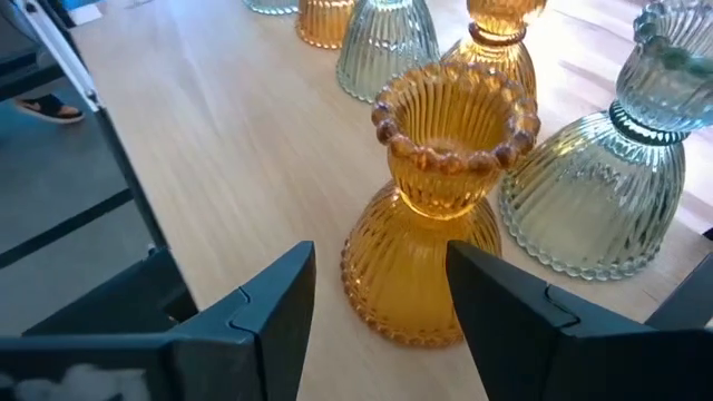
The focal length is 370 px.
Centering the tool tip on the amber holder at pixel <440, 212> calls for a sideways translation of 14 millimetres right.
